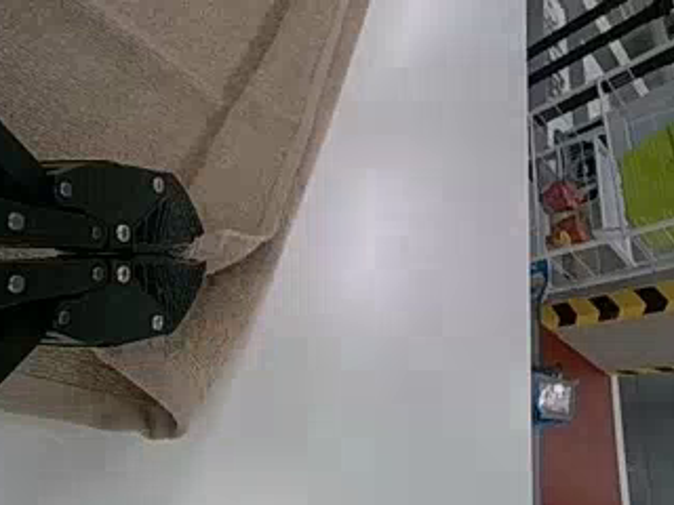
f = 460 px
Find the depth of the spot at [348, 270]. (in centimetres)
Approx. 33.6 centimetres.

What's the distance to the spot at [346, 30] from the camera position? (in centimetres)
Approx. 39.2 centimetres.

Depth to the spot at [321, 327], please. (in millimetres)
Approx. 305 millimetres.

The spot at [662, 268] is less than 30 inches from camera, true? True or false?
False.

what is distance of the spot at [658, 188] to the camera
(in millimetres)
Approx. 1329 millimetres.

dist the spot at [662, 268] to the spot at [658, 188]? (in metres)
Approx. 0.294 metres.

